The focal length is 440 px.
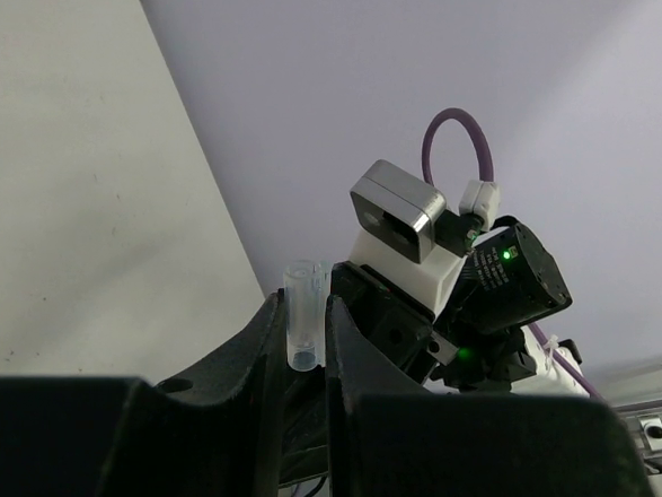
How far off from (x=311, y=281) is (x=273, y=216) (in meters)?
0.724

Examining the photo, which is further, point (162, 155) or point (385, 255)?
point (162, 155)

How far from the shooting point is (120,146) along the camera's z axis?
556mm

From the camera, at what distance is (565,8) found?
2.243 ft

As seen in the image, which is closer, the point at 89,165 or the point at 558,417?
the point at 558,417

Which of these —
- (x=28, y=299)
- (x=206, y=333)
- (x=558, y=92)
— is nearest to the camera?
(x=28, y=299)

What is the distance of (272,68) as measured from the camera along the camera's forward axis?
0.770 metres

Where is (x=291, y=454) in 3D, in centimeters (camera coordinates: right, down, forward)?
(-1.9, 9.7, 20.7)

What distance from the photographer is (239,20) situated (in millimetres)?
754

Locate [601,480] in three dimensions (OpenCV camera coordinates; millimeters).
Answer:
(19, 16, 30)

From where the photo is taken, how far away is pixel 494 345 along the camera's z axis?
1.061ft

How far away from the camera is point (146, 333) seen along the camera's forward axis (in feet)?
1.654

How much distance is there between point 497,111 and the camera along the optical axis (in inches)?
29.25

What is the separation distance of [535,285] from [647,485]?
0.244 meters

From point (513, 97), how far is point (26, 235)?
0.712 metres

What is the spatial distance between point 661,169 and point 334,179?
1.816ft

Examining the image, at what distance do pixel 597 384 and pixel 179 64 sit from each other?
1.006 metres

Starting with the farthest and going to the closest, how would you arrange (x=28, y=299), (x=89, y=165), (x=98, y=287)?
(x=89, y=165) → (x=98, y=287) → (x=28, y=299)

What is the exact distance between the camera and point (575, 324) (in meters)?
0.840

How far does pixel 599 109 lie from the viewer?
722 mm

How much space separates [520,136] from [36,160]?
0.699 metres

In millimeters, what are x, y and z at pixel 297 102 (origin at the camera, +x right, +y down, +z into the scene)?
(-60, -259, 781)

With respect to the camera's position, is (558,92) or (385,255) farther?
(558,92)
